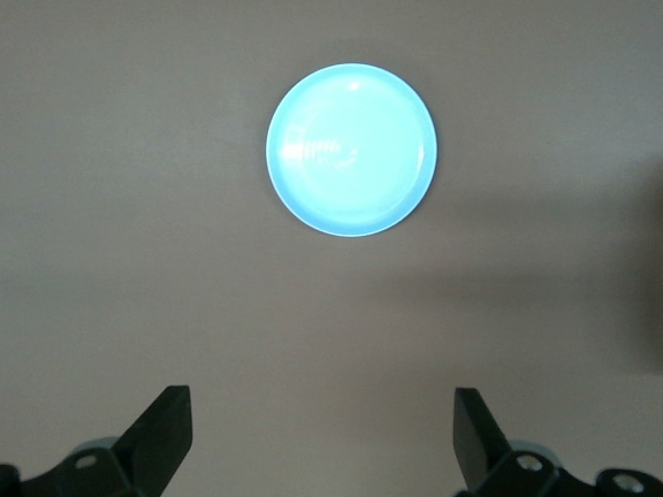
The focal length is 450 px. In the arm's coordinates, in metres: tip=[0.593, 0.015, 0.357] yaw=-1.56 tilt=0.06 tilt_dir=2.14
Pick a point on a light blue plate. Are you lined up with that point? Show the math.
Light blue plate: at (352, 135)
Going straight down, the gripper lands at: (358, 259)
Offset right in the picture ≈ -0.003 m
Offset up in the picture ≈ 0.142 m
Picture right, in the arm's axes = (cos(yaw), sin(yaw)) = (cos(-1.56), sin(-1.56)) = (0.011, -1.000)
Picture up, in the arm's axes = (-sin(yaw), cos(yaw)) = (1.000, 0.011)
Move = offset right × picture right + offset up × picture up = -0.003 × (0.011, -1.000) + 0.142 × (1.000, 0.011) = (0.142, 0.005) m
New position = tip + move = (0.593, 0.015) + (0.142, 0.005) = (0.735, 0.020) m
Length of the move = √(0.142² + 0.005²) = 0.142 m
Lined up (within 0.02 m)? 0.142 ≥ 0.02, so no
